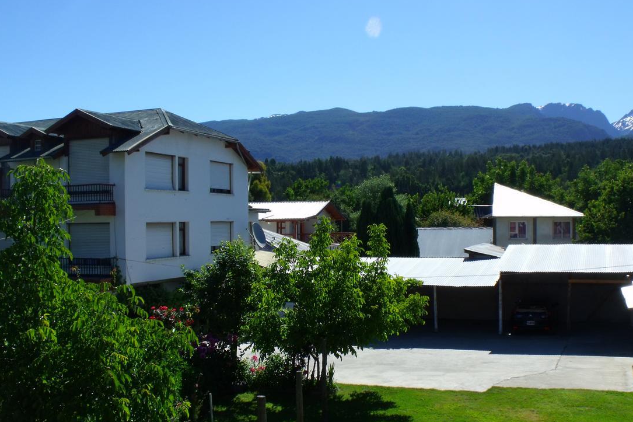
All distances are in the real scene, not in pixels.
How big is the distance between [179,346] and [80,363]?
4.70 ft

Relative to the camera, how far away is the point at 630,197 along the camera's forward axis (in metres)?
43.4

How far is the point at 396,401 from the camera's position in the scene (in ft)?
50.0

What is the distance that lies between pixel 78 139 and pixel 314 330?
1715 cm

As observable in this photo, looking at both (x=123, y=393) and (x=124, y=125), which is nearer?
(x=123, y=393)

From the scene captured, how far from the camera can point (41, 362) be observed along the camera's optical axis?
6.14 m

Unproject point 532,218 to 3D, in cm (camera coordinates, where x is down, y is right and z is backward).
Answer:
(55, 1571, -4506)

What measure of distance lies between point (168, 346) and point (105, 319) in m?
1.22

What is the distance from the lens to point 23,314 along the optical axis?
6.25 metres

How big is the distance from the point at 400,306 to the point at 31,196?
9780 mm

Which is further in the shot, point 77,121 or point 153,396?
point 77,121

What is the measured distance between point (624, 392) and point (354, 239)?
790 cm

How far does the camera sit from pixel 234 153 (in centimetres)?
3126

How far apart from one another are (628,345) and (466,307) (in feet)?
28.8

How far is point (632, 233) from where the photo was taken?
42.8m

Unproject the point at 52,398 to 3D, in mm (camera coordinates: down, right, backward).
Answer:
(1836, -2585, -6164)

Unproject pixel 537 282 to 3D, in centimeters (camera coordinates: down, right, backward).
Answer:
(325, 999, -2816)

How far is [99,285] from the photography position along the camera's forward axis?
24.7 ft

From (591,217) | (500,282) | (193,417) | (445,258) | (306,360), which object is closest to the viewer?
(193,417)

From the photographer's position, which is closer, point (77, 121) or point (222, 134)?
point (77, 121)

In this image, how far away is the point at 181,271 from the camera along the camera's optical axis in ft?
89.6

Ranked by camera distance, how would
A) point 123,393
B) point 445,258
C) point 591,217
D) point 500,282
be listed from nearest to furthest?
point 123,393 → point 500,282 → point 445,258 → point 591,217

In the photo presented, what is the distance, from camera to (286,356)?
55.4ft
